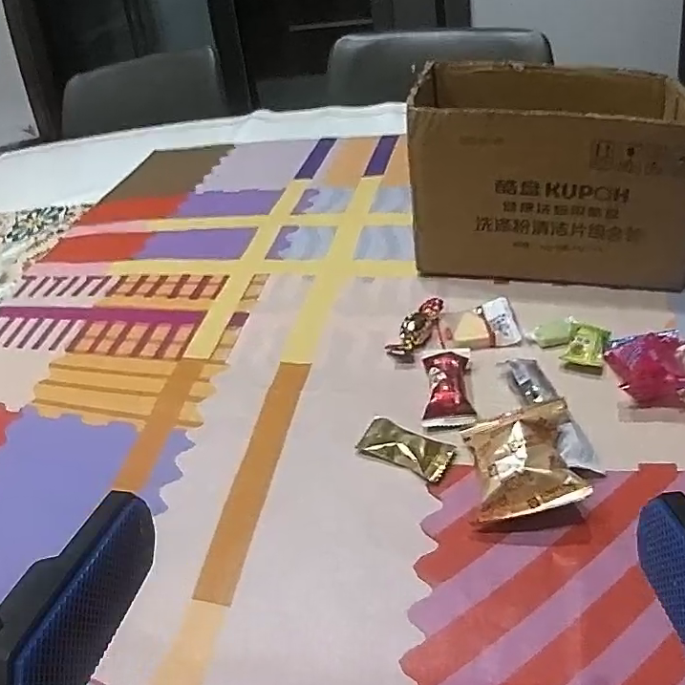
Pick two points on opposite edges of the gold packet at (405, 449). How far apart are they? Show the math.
Physical size ≈ 5.8 cm
Edges: (365, 432), (448, 467)
Size in pixels = √((448 − 365)² + (467 − 432)²) = 90 px
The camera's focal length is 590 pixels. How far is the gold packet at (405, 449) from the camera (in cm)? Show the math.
Depth = focal length × physical size / size in pixels = 590 × 5.8 / 90 = 38.0 cm
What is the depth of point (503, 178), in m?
0.43
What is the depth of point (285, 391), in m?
0.41
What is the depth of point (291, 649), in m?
0.27
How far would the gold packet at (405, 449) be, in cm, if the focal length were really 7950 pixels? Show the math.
Depth = focal length × physical size / size in pixels = 7950 × 5.8 / 90 = 512.3 cm
